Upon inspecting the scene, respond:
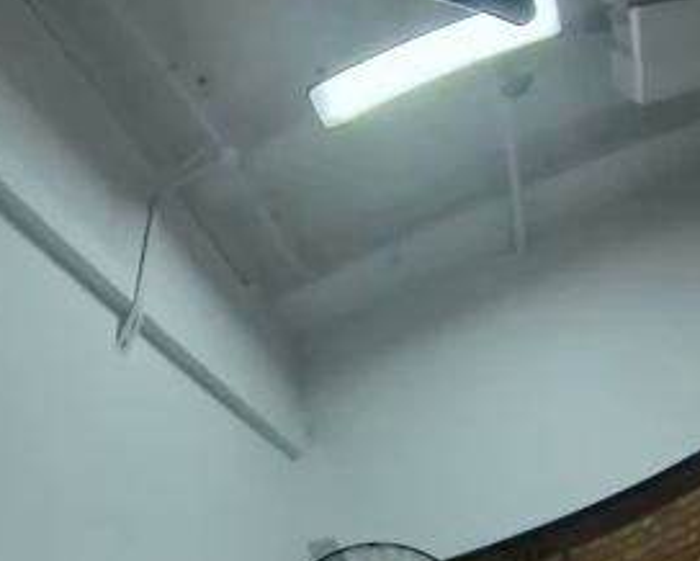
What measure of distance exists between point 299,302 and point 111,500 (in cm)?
190.8

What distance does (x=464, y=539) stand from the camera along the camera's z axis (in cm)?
153.5

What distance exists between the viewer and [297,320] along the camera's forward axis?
2.63 m

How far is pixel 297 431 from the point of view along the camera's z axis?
1980 millimetres

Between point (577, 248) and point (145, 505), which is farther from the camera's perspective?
point (577, 248)

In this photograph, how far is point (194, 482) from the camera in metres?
1.06

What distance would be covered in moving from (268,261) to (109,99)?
1.24 m

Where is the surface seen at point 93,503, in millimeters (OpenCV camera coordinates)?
(-584, 489, 661)

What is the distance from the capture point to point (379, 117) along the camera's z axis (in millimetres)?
2081

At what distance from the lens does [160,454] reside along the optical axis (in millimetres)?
986

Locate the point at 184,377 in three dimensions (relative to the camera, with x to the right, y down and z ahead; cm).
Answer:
(-62.0, 34.6, 133.3)

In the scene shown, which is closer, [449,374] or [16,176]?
[16,176]

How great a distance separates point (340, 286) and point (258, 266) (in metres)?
0.56

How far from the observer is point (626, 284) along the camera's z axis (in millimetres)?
2175

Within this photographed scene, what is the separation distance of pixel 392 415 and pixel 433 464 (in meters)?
0.37

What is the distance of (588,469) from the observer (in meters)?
1.60

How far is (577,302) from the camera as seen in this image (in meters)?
2.21

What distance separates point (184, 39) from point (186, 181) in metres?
0.68

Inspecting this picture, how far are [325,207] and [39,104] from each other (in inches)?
59.11

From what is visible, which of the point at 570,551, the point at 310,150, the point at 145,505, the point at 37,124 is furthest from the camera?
the point at 310,150

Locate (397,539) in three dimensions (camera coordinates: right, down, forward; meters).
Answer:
(0.275, 1.216, 1.603)

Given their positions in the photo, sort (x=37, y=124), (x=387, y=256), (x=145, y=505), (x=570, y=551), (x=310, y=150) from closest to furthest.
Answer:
(x=145, y=505) → (x=37, y=124) → (x=570, y=551) → (x=310, y=150) → (x=387, y=256)

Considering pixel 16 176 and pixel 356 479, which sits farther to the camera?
pixel 356 479
